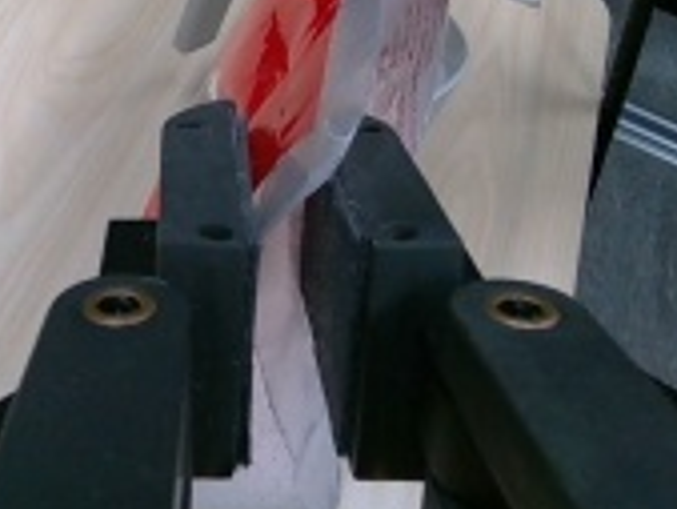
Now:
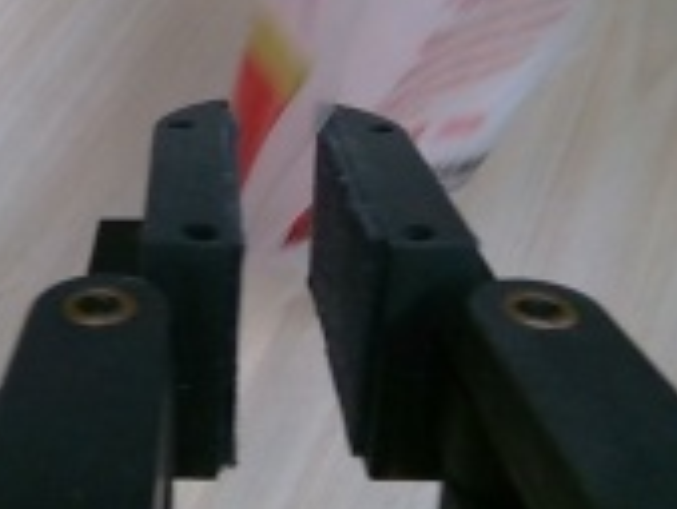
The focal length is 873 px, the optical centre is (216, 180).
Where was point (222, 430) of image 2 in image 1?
on the gripper
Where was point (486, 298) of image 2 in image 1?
on the gripper
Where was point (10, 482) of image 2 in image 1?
on the gripper
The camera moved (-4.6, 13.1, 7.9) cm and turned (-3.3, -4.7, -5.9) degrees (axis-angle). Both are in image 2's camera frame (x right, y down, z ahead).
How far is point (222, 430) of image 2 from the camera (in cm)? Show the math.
Match in image 1: it moves with the camera, so can't triangulate
Estimated depth ≈ 8.6 cm
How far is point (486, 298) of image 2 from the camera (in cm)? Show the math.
Match in image 1: it moves with the camera, so can't triangulate
Estimated depth ≈ 7.8 cm
